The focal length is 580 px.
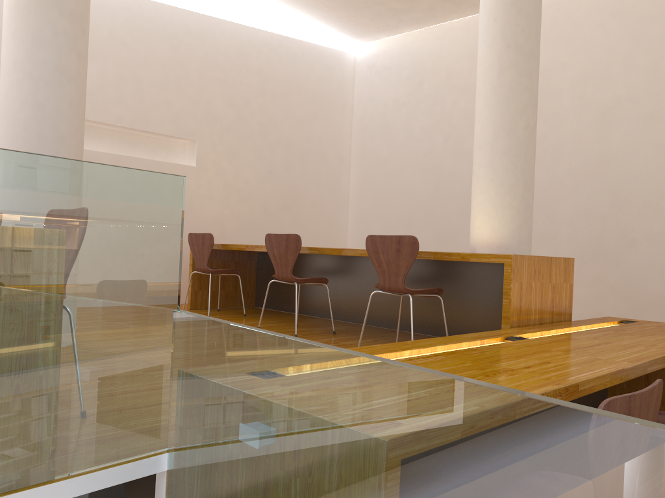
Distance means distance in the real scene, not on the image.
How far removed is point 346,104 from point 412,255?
4.52 meters

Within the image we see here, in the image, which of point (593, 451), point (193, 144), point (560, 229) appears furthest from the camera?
point (193, 144)

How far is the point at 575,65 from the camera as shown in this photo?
5335 mm

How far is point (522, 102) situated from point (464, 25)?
2.69 metres

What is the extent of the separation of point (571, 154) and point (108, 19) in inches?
172

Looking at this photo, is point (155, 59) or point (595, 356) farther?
point (155, 59)

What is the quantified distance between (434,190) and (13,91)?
4.42 metres

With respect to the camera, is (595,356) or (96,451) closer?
(96,451)

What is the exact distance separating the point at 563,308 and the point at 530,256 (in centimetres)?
53

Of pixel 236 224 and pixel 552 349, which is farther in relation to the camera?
pixel 236 224

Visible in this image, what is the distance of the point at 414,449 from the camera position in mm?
913

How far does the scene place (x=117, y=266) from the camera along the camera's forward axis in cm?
148

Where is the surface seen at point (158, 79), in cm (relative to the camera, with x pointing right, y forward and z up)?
(-166, 549, 162)

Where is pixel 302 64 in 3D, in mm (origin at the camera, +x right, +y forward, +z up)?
(-347, 6754, 2167)

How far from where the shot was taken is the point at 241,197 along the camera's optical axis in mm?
6191

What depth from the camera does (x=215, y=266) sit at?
17.7 feet

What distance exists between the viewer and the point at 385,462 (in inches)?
37.8

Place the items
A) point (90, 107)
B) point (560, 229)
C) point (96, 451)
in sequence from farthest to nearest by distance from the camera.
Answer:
point (560, 229), point (90, 107), point (96, 451)

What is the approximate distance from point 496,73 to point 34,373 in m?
3.53

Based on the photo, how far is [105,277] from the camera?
4.76ft

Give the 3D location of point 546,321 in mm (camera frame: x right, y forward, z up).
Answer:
(1212, 3262, -410)

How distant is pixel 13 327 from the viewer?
4.24 ft

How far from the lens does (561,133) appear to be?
17.7 ft
